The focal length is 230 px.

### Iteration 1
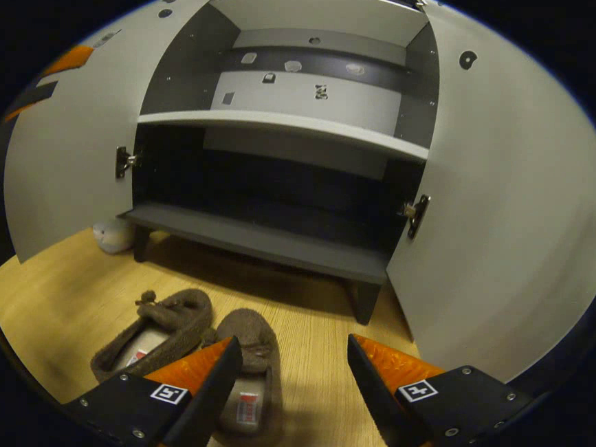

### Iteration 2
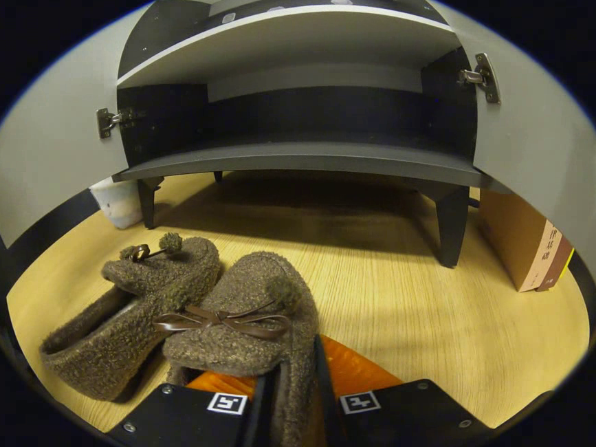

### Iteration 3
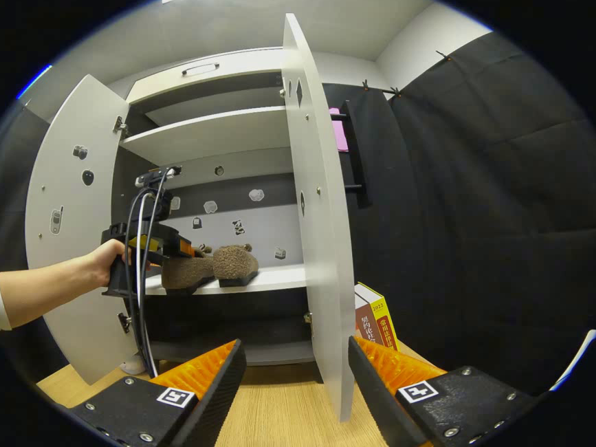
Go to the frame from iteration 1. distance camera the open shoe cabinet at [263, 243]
about 0.320 metres
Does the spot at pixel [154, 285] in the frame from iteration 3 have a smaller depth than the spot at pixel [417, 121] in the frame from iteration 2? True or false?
false
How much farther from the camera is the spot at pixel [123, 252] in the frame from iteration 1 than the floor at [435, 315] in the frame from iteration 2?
0.229 metres
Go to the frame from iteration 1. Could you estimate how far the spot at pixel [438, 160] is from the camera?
about 0.216 metres
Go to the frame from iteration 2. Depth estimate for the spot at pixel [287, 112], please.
about 0.430 metres
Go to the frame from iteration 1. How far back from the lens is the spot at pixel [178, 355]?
about 0.165 metres
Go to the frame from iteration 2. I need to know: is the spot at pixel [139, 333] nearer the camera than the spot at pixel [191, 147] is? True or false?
true
